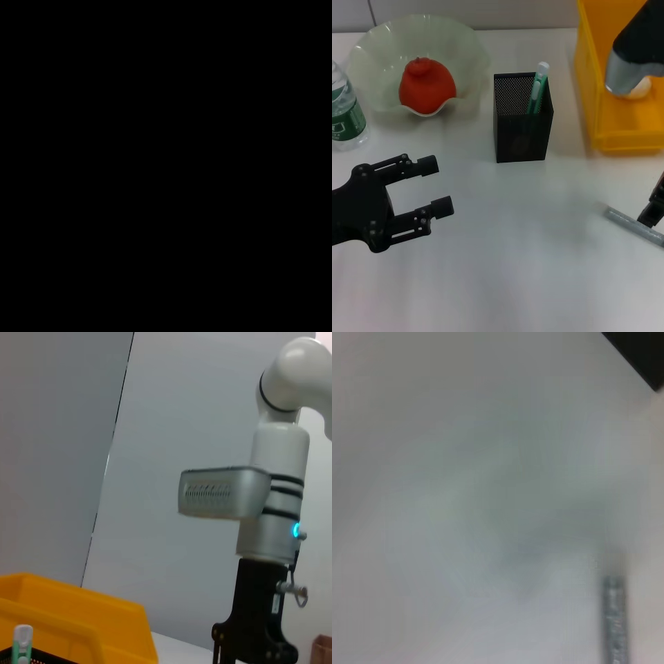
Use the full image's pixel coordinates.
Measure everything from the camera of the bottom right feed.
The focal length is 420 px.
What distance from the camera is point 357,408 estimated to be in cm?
27.3

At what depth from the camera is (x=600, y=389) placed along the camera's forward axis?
253 mm

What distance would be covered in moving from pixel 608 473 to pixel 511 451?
0.198 feet

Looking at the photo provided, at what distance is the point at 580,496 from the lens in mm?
250

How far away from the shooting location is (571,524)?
0.817 feet

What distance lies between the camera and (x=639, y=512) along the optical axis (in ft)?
0.801

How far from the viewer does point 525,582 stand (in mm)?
251

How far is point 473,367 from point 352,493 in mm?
109

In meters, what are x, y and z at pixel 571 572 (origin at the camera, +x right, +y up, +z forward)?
(0.044, -0.044, 0.247)

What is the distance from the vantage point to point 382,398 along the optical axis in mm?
271

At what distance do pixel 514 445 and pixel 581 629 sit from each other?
11.7 centimetres

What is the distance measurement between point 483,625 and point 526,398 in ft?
0.462

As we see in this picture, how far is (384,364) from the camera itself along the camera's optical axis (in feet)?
0.895

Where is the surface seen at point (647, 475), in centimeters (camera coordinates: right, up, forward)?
(8.9, 1.4, 24.5)
